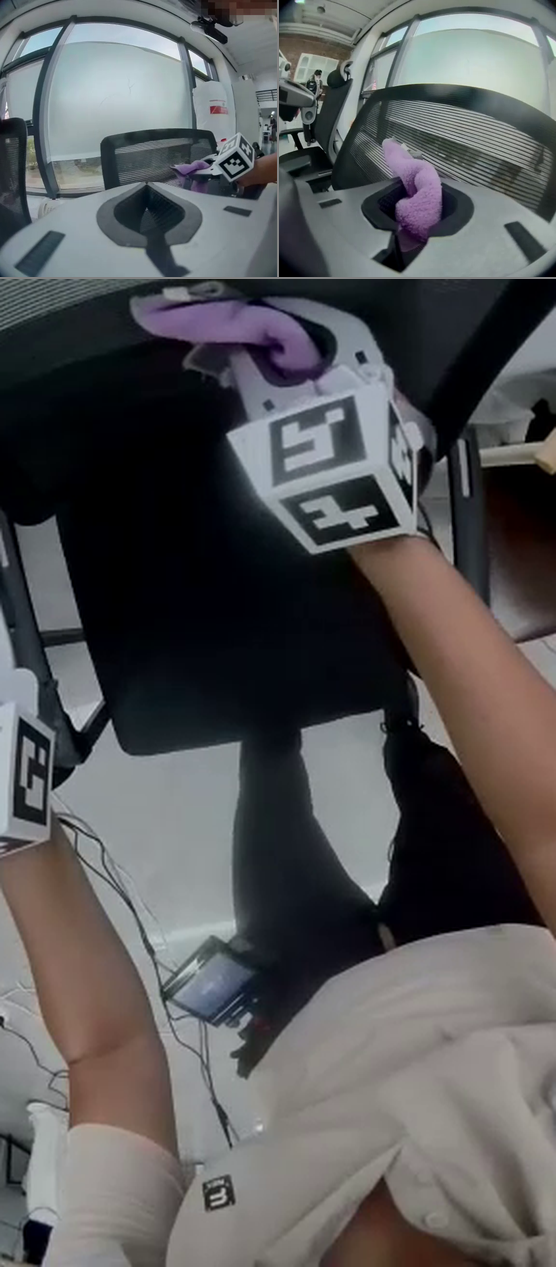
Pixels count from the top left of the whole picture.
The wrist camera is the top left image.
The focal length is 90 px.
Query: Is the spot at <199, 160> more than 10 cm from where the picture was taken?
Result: yes
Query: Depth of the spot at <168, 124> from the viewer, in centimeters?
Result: The camera is 98.1 cm from the spot at <168, 124>.
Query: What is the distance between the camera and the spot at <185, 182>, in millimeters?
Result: Maybe 266 mm.
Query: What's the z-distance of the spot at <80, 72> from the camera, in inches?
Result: I'd say 25.8 in.
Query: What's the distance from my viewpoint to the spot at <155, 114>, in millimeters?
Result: Depth: 918 mm.
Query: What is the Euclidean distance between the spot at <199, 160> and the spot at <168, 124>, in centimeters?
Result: 78.7 cm or so.
